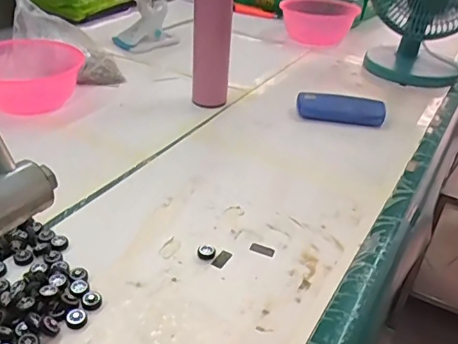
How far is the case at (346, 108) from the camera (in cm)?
86.5
